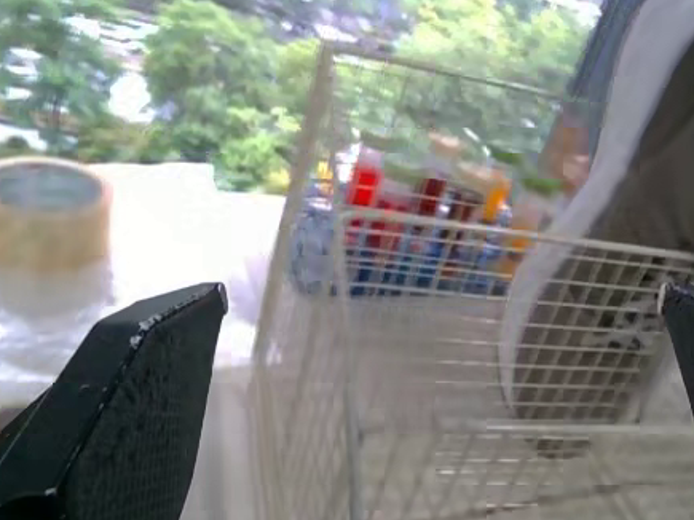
Prompt: The surface at <141, 251> vs the surface at <168, 327>: is the first one nearer the camera? Format: JSON
Response: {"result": false}

Prompt: which is deeper the surface at <460, 519> or the surface at <640, 254>
Format: JSON
Response: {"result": "surface at <460, 519>"}

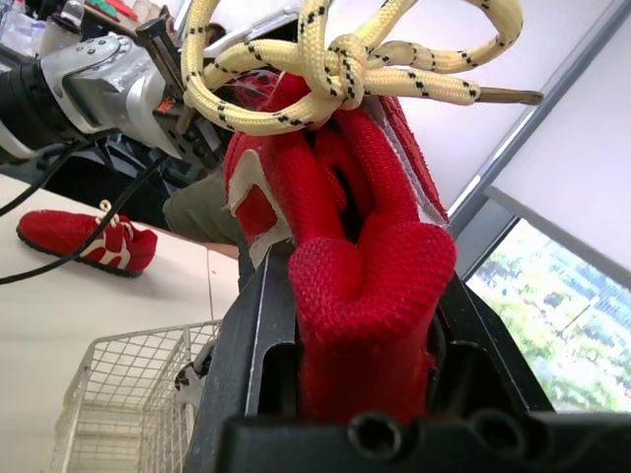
Prompt: The surface at <546, 223> vs the surface at <43, 243>: is the first one nearer the camera? Format: JSON
Response: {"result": false}

Prompt: which is deeper the surface at <550, 217> or the surface at <109, 458>
Format: JSON
Response: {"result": "surface at <550, 217>"}

